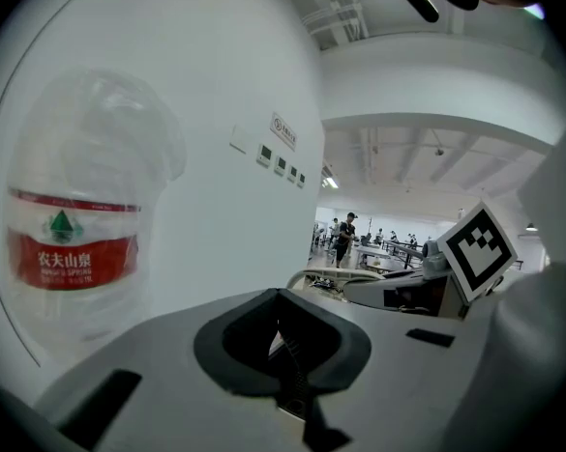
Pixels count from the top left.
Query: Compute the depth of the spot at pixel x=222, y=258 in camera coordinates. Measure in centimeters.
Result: around 52.7 cm
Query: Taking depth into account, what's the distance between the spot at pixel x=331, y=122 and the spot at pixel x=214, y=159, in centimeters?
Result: around 130.4 cm
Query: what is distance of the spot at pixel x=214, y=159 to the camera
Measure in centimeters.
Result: around 43.5 cm
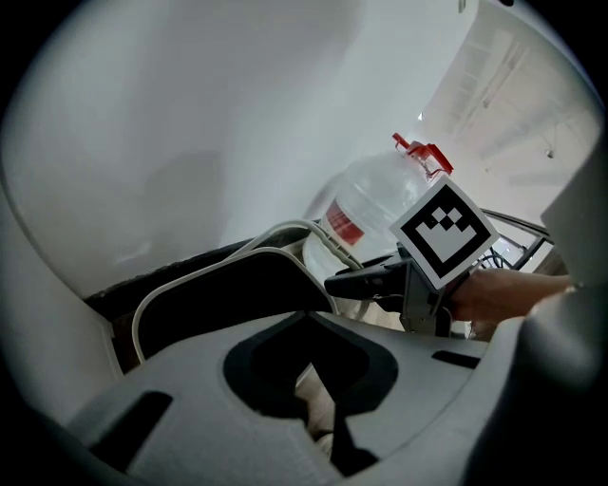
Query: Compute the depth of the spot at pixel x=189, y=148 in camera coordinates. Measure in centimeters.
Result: around 13.4 cm
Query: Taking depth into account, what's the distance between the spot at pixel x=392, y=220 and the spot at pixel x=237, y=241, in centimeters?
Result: around 39.2 cm
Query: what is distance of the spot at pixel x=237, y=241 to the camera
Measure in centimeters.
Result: around 35.2 cm
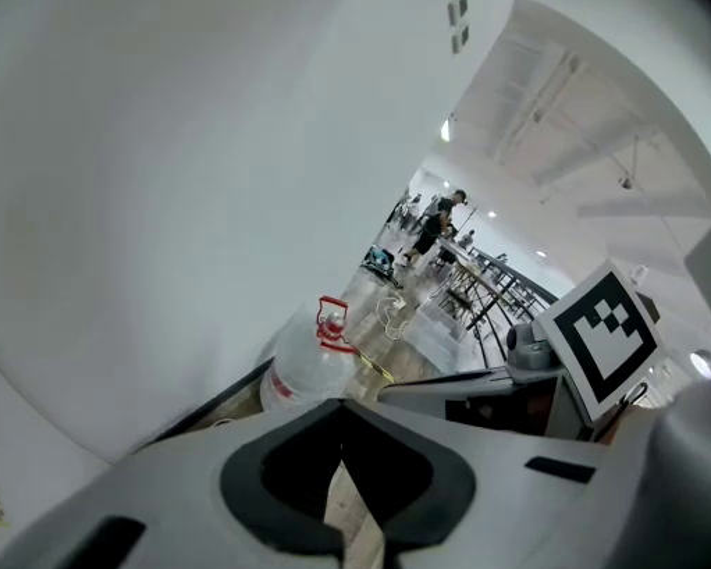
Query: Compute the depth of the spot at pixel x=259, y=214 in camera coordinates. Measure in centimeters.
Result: around 33.4 cm
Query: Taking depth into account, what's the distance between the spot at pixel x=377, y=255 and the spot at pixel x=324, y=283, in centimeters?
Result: around 203.7 cm
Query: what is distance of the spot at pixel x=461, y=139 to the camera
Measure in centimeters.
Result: around 407.2 cm
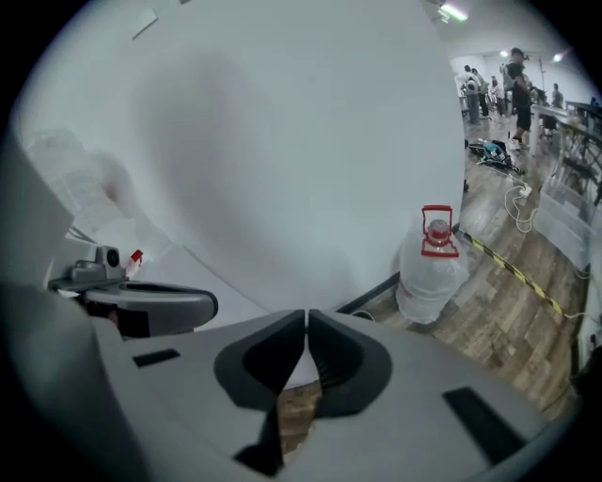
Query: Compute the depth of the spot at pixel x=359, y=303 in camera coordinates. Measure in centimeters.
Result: around 76.8 cm
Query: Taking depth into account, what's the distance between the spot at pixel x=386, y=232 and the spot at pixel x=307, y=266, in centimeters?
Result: around 34.3 cm
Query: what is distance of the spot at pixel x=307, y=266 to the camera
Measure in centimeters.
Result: around 50.3 cm
